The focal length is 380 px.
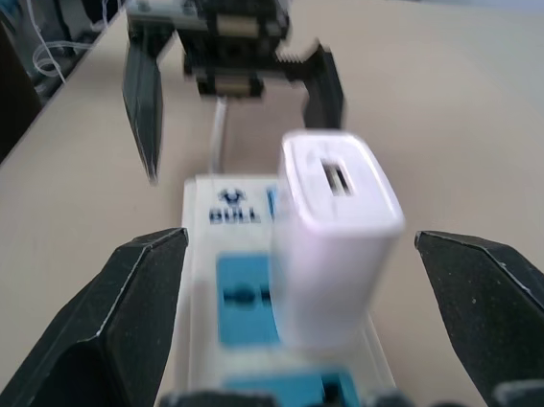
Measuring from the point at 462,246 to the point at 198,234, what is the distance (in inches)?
3.75

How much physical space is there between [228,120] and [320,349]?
0.169m

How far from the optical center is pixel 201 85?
207 mm

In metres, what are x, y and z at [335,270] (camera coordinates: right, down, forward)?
(0.015, 0.016, 0.093)

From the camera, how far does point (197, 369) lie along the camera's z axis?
0.109m

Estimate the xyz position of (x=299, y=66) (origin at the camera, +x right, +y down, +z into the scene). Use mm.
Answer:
(15, -73, 201)

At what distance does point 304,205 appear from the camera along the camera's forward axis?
90 millimetres

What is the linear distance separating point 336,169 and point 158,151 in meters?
0.089

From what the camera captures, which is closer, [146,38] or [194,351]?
[194,351]

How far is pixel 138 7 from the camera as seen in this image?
17.6cm

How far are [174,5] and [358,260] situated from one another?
6.09 inches

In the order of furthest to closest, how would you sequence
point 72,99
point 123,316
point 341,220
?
point 72,99
point 341,220
point 123,316

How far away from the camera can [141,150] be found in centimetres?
15.9

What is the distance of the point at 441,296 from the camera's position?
0.297 ft

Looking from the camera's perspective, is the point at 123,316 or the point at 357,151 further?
the point at 357,151

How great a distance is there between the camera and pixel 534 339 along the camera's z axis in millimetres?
63

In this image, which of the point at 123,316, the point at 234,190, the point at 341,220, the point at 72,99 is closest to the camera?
the point at 123,316

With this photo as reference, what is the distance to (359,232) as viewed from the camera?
8.7 cm

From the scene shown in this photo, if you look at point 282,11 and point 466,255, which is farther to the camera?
point 282,11

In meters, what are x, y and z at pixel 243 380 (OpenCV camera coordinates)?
(-0.008, 0.051, 0.108)

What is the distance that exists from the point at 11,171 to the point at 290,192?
0.186 m

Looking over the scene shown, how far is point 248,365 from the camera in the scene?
11.1cm
